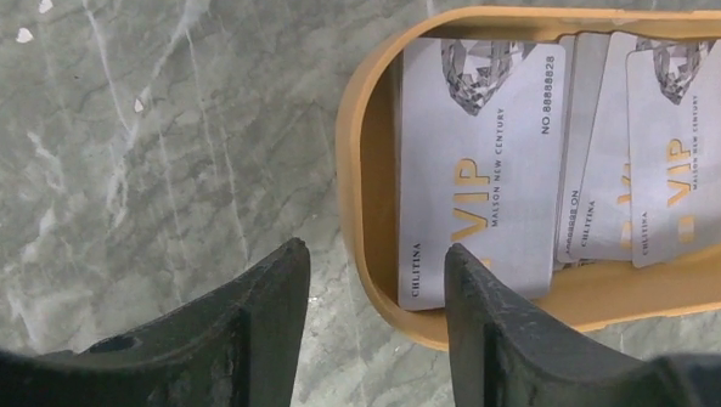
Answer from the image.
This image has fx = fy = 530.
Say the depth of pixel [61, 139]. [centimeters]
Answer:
I'd estimate 17 centimeters.
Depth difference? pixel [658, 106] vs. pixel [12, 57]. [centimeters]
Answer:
3 centimeters more distance.
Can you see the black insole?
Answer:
no
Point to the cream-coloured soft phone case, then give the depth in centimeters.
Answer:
I can't spot any cream-coloured soft phone case.
